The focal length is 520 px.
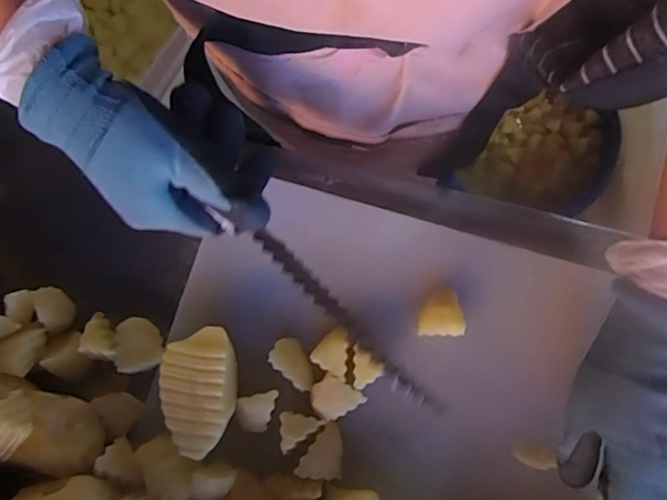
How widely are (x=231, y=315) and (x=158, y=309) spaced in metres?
0.053

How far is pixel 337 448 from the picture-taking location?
0.342m

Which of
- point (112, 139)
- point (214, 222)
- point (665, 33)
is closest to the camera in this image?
point (665, 33)

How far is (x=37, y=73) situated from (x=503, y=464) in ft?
1.168

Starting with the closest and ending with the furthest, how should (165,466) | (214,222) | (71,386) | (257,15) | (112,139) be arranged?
(257,15)
(112,139)
(214,222)
(165,466)
(71,386)

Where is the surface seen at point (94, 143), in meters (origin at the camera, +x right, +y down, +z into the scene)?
(-0.117, -0.052, 0.254)

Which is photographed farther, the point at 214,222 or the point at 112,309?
the point at 112,309

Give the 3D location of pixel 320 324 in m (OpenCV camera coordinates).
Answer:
(-0.009, 0.052, 0.363)

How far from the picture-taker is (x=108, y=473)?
32.6 centimetres

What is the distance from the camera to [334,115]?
0.370 metres

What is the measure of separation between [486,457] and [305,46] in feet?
0.945

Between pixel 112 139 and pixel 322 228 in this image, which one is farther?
pixel 322 228

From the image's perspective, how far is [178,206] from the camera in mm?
276

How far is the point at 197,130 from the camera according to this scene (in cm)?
29.2

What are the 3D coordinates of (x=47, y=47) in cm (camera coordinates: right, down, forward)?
(-13.5, -9.5, 24.6)

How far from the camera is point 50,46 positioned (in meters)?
0.247

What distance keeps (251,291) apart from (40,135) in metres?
0.162

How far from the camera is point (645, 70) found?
6.86 inches

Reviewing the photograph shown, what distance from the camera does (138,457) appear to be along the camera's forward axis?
1.105ft

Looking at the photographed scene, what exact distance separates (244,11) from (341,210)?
0.174 meters

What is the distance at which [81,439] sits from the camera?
32.7 centimetres

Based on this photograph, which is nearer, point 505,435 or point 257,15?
point 257,15

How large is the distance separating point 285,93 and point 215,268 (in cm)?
13.3
